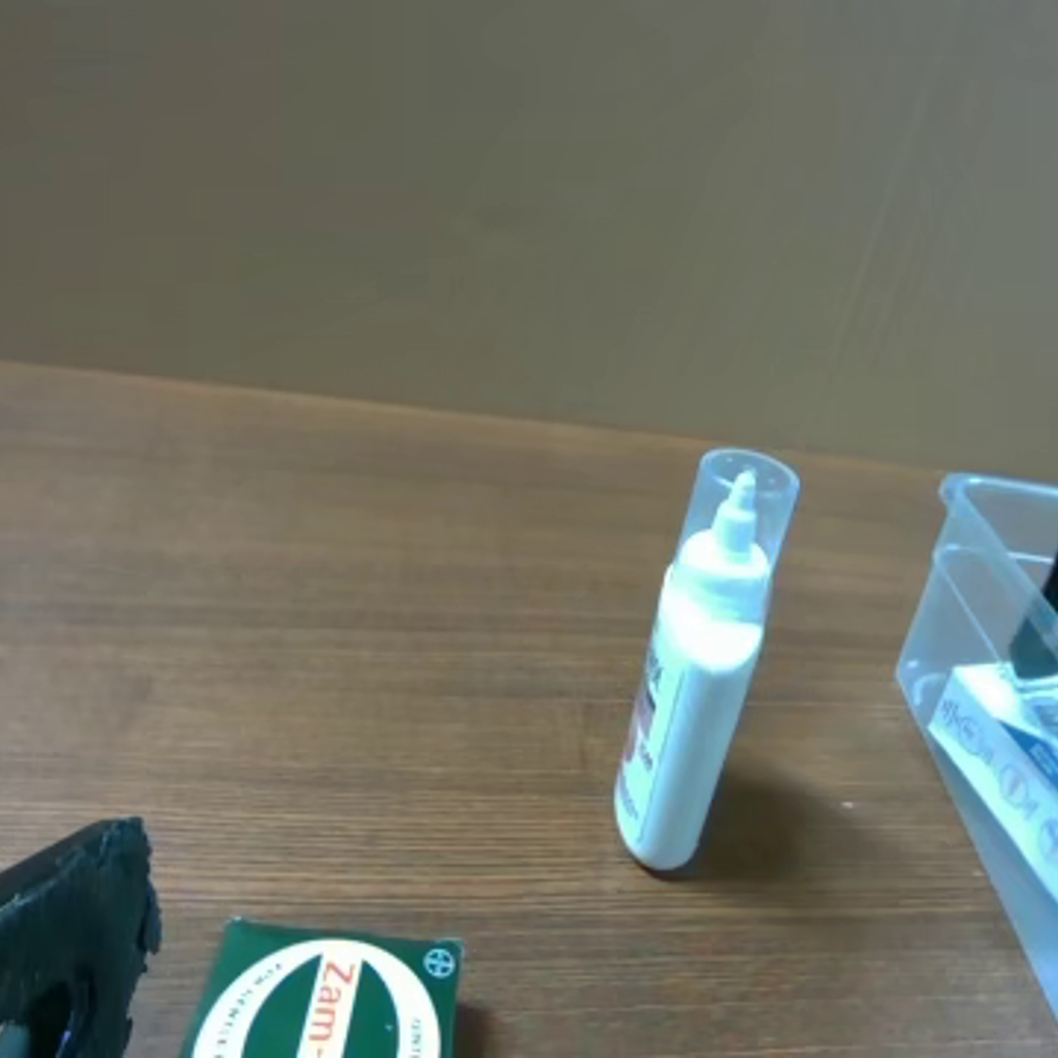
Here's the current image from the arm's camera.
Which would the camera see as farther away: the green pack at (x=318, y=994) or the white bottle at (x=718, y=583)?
I'd go with the white bottle.
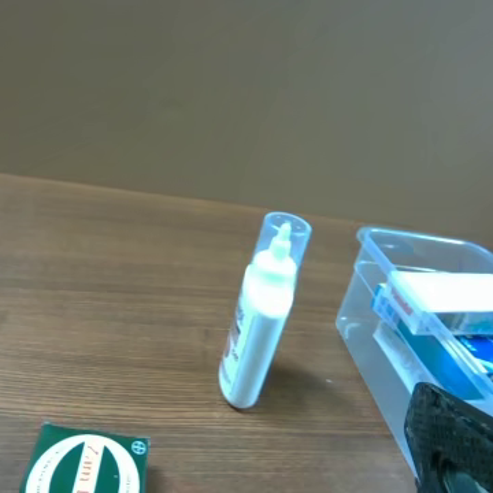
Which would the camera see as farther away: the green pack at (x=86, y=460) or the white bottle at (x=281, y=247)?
I'd go with the white bottle.
